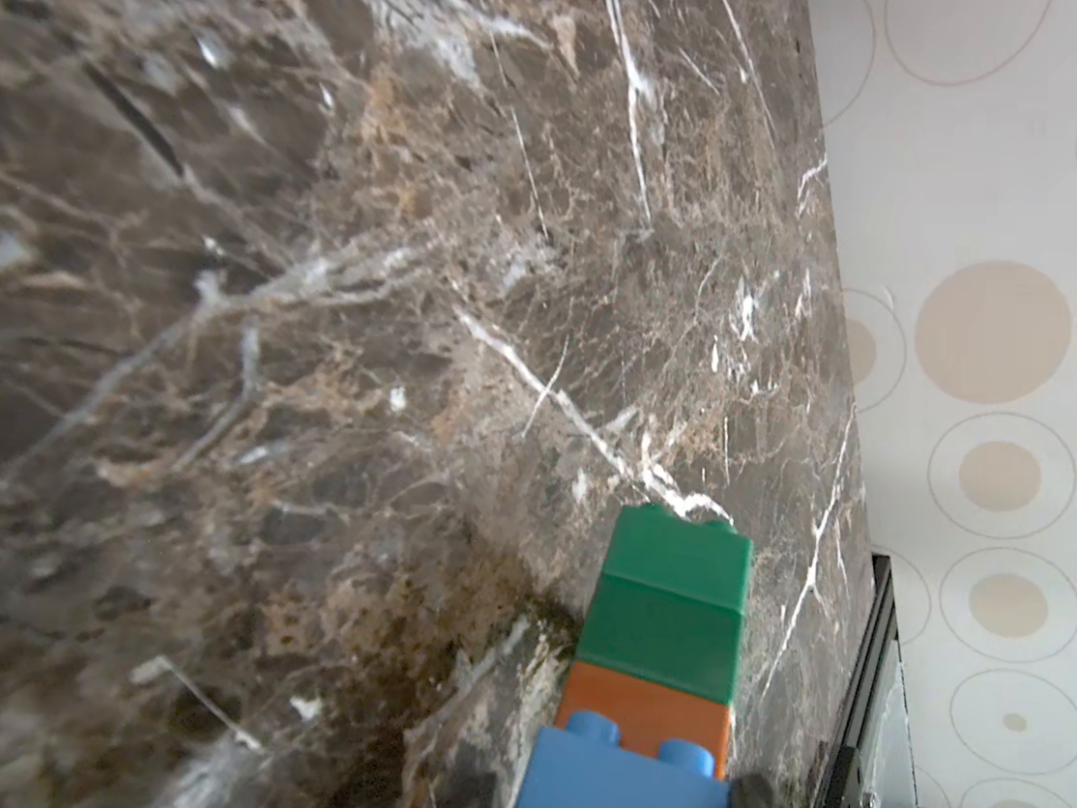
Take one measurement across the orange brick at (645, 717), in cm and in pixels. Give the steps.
True size ≈ 3.1 cm
Edges: (563, 692), (727, 743)
Size in pixels = √((727 − 563)² + (743 − 692)²) = 172 px
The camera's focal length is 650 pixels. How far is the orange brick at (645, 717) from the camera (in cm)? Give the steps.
Distance from the camera = focal length × true size ÷ size in pixels = 650 × 3.1 ÷ 172 = 11.7 cm
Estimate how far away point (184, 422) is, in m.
0.10
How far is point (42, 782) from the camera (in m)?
0.09
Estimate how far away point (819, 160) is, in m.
0.45
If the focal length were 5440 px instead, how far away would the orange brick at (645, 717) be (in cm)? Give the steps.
Distance from the camera = focal length × true size ÷ size in pixels = 5440 × 3.1 ÷ 172 = 98.0 cm
